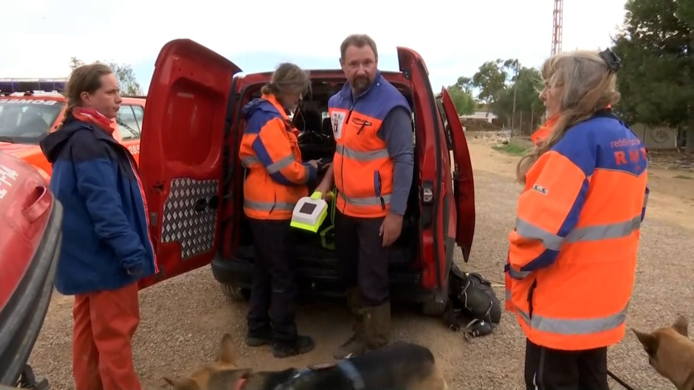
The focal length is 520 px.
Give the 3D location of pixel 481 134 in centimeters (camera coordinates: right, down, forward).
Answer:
(1348, -613, 5269)

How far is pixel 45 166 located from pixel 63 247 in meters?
3.86

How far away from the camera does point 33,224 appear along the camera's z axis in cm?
175

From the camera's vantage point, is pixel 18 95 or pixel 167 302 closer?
pixel 167 302

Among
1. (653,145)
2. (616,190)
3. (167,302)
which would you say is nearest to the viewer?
(616,190)

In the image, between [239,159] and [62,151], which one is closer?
[62,151]

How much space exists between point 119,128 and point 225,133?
442cm

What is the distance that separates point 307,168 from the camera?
352 cm

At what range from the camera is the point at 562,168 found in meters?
1.92

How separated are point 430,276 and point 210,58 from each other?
6.67 feet

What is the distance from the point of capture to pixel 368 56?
10.1ft

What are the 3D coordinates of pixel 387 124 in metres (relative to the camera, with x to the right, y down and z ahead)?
(0.24, -0.41, 3.08)

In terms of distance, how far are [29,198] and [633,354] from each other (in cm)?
376

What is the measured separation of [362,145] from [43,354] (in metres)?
2.74

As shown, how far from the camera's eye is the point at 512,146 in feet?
97.0

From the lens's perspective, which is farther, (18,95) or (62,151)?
(18,95)

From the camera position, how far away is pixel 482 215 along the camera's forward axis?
859 centimetres

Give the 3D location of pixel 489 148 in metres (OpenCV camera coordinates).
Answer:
(8.49, -2.74, 31.11)

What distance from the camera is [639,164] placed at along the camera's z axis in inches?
78.5

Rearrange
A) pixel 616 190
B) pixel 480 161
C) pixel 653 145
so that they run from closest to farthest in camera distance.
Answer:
1. pixel 616 190
2. pixel 480 161
3. pixel 653 145

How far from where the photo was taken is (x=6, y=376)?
57.9 inches

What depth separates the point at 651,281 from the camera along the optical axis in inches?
206

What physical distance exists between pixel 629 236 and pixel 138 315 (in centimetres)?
238
